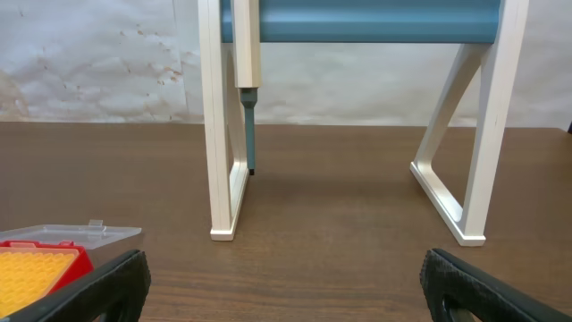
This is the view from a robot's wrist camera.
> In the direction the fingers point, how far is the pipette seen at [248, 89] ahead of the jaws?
0.195 meters
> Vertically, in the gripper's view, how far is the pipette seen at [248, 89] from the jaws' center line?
up 0.005 meters
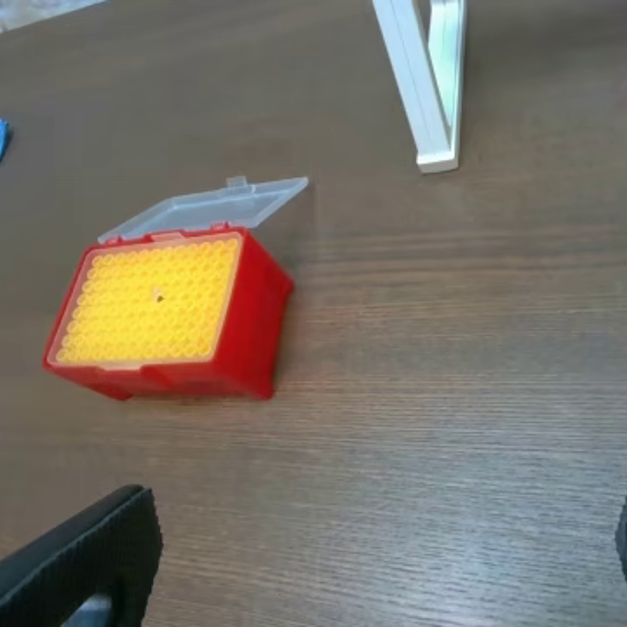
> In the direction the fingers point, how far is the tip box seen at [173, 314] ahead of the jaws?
0.200 meters
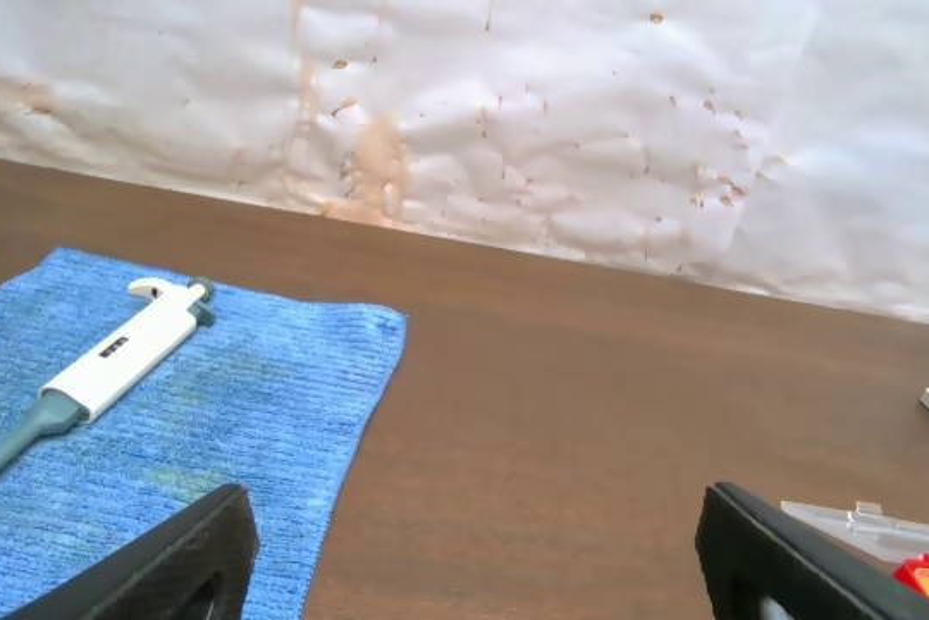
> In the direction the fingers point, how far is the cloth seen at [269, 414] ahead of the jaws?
0.195 meters
